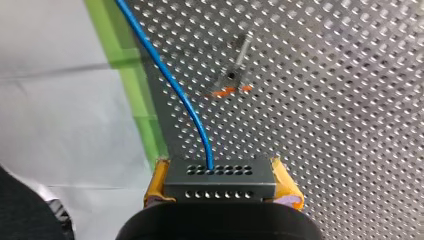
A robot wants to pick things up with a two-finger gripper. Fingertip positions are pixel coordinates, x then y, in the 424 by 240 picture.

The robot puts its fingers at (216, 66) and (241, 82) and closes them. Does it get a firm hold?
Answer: No

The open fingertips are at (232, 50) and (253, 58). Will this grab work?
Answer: Yes

